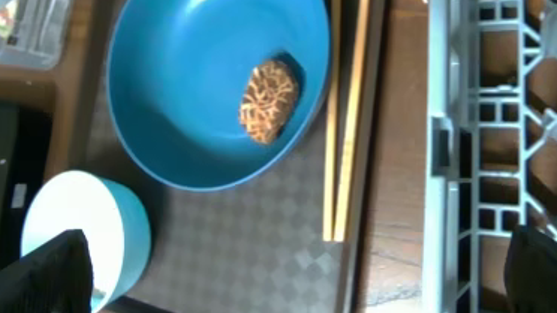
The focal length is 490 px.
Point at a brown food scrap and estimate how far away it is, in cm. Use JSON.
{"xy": [271, 92], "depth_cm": 36.7}
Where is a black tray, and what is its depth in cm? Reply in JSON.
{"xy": [244, 288], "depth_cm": 37.9}
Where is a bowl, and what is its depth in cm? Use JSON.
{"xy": [225, 11], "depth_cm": 42.5}
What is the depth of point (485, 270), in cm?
30.7
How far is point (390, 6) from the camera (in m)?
0.369
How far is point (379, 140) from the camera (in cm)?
35.5
